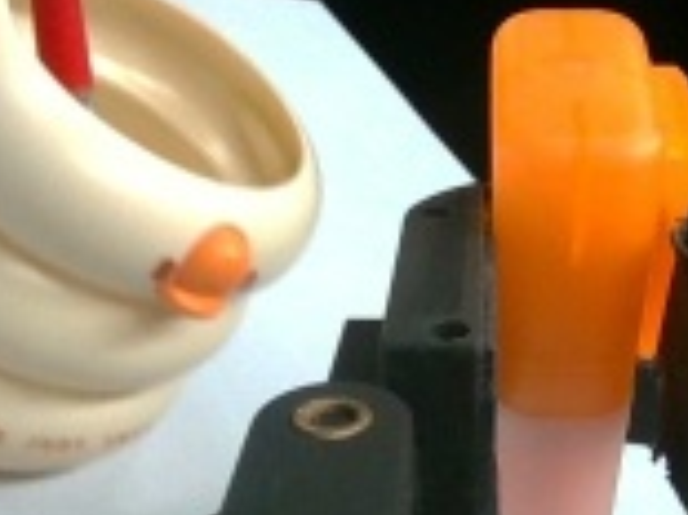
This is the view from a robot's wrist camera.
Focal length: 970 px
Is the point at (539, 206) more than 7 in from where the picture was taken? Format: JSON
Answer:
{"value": false}
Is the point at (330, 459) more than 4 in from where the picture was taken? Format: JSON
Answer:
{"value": false}
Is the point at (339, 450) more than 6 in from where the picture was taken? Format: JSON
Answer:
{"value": false}
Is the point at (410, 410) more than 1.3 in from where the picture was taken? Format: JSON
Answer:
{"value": true}
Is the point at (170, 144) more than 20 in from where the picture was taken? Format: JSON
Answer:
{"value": false}
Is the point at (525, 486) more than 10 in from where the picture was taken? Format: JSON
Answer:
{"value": false}
